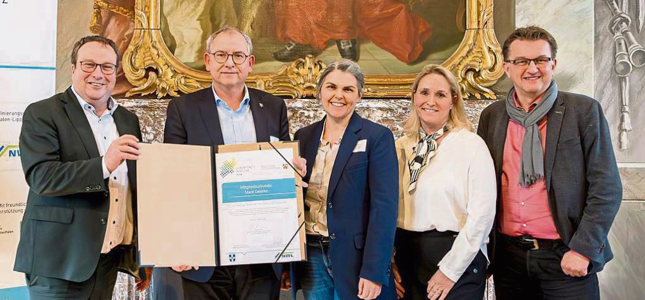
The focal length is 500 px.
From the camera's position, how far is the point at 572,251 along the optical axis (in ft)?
7.69

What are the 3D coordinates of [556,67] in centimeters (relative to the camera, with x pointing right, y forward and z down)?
(199, 423, -70)

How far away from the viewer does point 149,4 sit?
13.8 feet

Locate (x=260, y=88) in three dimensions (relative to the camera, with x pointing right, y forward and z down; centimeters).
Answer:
(-52, 419, -52)

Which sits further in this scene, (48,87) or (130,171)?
(48,87)

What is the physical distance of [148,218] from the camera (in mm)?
2264

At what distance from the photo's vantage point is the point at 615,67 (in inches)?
166

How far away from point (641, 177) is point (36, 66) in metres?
4.84

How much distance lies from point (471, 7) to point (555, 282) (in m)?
2.58

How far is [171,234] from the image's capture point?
2.28 meters

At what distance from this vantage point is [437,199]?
2.44 meters

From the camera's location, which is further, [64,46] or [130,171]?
[64,46]

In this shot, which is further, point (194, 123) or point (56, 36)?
point (56, 36)

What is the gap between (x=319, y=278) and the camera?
8.01 feet

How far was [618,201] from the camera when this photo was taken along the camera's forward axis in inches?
93.4

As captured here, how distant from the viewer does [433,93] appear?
258 centimetres

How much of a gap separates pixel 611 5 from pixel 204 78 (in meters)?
3.49

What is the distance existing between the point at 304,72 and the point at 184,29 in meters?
1.09

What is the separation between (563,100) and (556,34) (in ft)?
6.68

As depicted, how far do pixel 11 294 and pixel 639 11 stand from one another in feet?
17.7

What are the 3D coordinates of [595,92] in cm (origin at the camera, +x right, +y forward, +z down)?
(231, 423, -48)
